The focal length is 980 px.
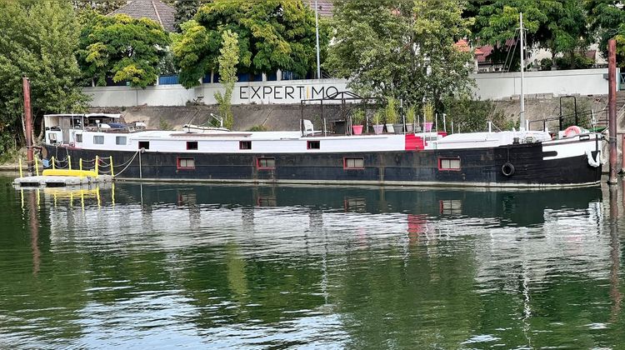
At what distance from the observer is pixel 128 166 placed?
6712cm

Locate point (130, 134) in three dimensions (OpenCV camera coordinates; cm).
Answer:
(-1253, -278, 6719)

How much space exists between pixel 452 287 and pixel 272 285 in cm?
563

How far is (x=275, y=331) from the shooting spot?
25438 millimetres

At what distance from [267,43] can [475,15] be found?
16.9 m

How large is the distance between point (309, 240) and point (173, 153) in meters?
27.9

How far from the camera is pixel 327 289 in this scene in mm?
30062

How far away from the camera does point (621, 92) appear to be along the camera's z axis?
208ft

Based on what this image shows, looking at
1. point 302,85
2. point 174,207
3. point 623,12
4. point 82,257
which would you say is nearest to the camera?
point 82,257

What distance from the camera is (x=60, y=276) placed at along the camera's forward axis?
33.3 m

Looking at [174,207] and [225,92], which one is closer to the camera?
[174,207]

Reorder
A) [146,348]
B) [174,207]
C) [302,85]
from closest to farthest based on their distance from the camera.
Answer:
[146,348], [174,207], [302,85]

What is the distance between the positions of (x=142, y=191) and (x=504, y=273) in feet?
111

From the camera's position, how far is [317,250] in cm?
3697

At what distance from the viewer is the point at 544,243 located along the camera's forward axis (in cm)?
3691

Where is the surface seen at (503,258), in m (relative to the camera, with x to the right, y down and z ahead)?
(6.70, 2.94, 34.22)

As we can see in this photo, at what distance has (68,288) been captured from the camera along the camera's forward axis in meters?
31.3

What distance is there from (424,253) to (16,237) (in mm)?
18232

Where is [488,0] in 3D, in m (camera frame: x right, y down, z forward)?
(12.40, -12.29, 68.69)

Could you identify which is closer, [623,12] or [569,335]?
[569,335]

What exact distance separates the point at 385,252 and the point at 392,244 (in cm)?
165

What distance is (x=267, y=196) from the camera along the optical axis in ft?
184

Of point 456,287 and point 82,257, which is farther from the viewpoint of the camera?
point 82,257
